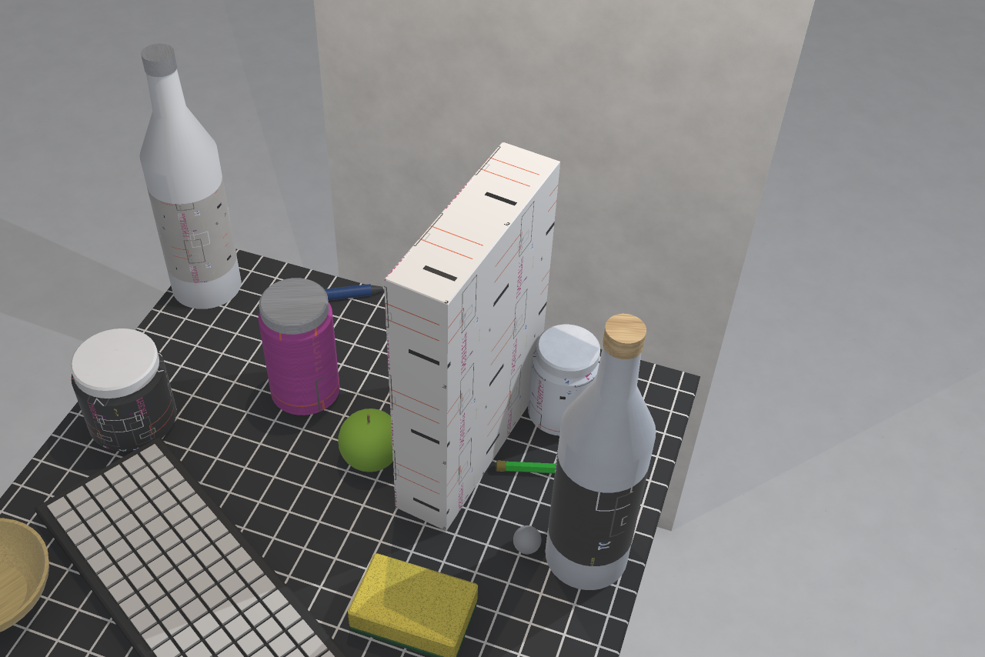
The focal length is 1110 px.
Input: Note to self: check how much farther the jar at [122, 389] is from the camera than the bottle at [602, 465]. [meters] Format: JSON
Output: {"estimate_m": 0.16}
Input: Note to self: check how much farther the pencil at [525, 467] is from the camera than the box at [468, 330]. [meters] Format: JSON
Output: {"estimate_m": 0.20}
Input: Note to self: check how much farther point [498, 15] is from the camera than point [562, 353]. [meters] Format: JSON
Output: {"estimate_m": 0.30}
